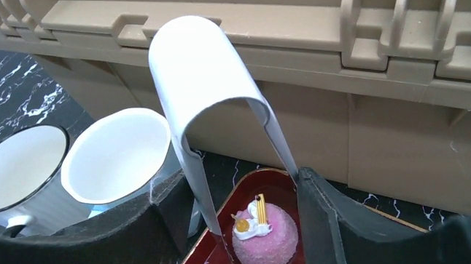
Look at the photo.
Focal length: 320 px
Q: After rotating the image 180 degrees, would the pink toy cake be shown lower than the white mug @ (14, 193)?
A: no
Q: If the pink toy cake were pushed straight away from the white mug, which way would it move from the camera's view, left or right?
A: right
Q: Which half of the photo should I crop off to remove the white mug, right or left?
A: left
Q: Reading the picture upward from its lower edge, which comes last, the pink toy cake or the white mug?
A: the white mug
Q: Would the tan toolbox @ (405, 51) be on the right or left hand side of a person facing the camera head-on?
A: left
Q: Which side of the frame should the arm head for if it wants to touch the tan toolbox @ (405, 51): right or left?
A: right
